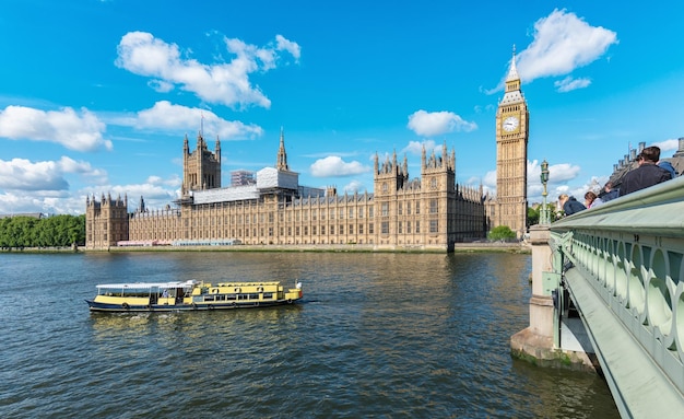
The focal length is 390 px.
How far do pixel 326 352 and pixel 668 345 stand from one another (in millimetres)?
21088

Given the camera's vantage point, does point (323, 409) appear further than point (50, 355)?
No

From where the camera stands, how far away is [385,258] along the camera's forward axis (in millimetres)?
79812

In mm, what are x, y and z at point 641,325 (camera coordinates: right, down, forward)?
(3695, 1427, 4809)

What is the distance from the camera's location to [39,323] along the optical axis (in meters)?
32.9

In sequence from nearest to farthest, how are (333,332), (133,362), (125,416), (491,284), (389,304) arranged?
(125,416)
(133,362)
(333,332)
(389,304)
(491,284)

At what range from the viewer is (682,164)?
49.9 meters

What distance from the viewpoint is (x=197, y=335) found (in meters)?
27.8

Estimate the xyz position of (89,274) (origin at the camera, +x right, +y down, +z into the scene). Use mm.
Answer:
(-43698, 11137, 67438)

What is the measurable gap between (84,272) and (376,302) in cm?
6001

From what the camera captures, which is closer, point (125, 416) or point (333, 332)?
point (125, 416)

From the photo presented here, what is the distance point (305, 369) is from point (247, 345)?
5.94 meters

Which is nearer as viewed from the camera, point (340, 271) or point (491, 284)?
point (491, 284)

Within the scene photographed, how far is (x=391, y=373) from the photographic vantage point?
64.8ft

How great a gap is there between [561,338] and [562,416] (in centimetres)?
439

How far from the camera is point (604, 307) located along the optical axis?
7273mm

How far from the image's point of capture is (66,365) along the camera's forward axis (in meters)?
22.9

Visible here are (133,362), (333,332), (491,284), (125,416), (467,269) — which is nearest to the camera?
(125,416)

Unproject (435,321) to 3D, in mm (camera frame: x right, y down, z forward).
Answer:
(6768, 8074, 28281)

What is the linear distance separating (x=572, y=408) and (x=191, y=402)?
16.1 meters

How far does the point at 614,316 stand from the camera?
6.55 m

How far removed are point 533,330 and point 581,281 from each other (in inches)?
407

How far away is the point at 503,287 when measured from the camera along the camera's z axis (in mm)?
41000
